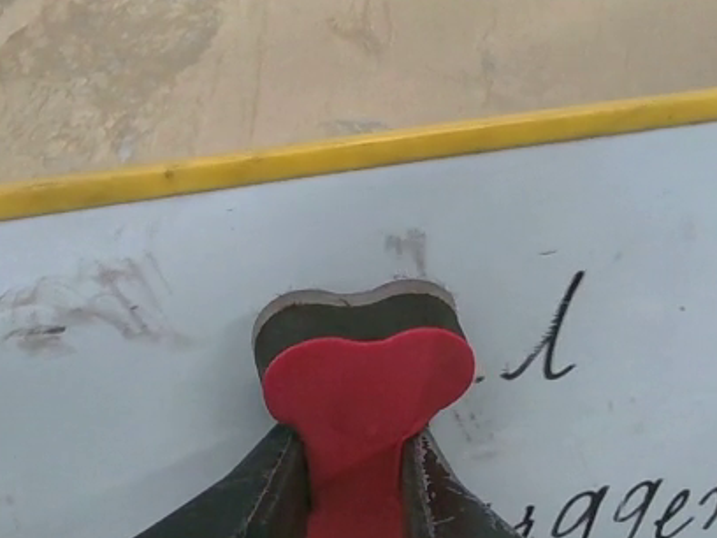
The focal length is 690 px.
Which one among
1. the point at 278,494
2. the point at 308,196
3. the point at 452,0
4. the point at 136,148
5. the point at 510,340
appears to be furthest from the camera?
the point at 452,0

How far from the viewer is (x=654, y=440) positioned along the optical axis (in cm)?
17.2

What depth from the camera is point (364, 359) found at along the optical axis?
4.58 inches

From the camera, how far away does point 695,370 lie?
0.540 feet

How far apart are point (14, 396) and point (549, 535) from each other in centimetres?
13.7

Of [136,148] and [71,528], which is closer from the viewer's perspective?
[71,528]

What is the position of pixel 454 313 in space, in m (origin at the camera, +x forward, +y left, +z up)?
(0.127, -0.018, -0.008)

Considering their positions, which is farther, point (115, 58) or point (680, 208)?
point (115, 58)

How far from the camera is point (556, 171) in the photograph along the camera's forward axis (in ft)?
0.458

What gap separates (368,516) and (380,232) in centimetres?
5.8

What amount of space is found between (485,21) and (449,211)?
0.879 feet

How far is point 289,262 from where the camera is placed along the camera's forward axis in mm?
138

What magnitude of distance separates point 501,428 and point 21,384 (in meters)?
0.106

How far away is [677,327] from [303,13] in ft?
0.938

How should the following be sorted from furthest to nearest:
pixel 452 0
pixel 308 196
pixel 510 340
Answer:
1. pixel 452 0
2. pixel 510 340
3. pixel 308 196

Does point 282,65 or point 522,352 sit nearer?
point 522,352

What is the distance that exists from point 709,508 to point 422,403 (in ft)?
0.388

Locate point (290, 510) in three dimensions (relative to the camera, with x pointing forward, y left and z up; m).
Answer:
(0.109, 0.011, -0.039)

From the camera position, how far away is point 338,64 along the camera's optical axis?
36.4 centimetres

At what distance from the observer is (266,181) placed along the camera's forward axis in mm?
131

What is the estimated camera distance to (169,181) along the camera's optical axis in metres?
0.129

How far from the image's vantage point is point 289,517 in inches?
4.21

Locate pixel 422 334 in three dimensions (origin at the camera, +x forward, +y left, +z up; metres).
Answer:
(0.115, -0.011, -0.011)
